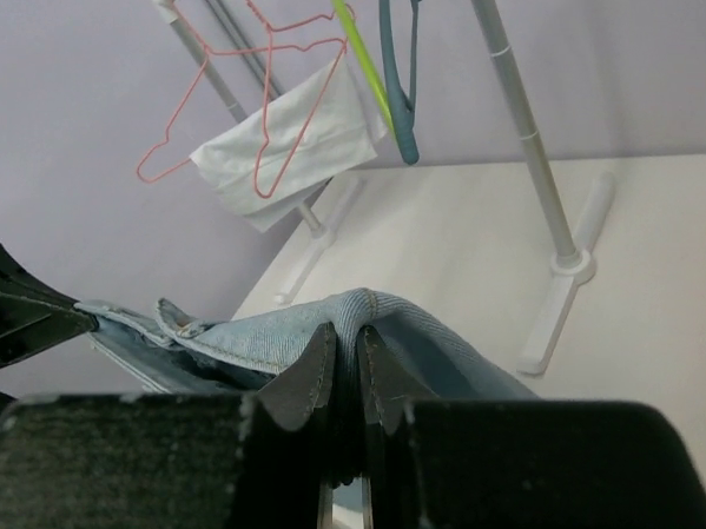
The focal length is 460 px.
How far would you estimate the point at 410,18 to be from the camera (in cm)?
77.6

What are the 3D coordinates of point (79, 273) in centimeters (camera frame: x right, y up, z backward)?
(-49.0, -1.6, -82.0)

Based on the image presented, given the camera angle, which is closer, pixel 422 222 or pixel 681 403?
pixel 681 403

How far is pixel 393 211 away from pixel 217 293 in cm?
45.3

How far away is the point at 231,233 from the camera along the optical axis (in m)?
1.07

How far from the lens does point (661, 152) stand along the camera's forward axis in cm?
79.3

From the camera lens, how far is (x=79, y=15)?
2.494 feet

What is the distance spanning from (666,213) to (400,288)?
1.301ft

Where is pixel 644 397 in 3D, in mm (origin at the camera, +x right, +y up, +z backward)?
(326, -149, -527)

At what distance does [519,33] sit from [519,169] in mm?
216

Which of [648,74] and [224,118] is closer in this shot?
[648,74]

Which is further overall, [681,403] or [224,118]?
[224,118]

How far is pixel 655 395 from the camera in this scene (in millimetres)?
523

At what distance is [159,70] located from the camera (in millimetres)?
879

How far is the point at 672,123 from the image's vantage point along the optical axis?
29.20 inches

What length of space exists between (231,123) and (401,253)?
1.649 feet

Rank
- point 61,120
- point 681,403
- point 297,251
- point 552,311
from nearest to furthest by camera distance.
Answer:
point 681,403, point 552,311, point 61,120, point 297,251

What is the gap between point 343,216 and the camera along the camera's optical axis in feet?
3.17

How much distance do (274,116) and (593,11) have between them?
504 millimetres

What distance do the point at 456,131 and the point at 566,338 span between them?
0.52 meters

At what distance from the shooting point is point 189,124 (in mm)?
946

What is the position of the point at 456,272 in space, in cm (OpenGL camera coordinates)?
(16.2, -1.0, -74.8)

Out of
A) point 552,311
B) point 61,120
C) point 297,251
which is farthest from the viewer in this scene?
point 297,251
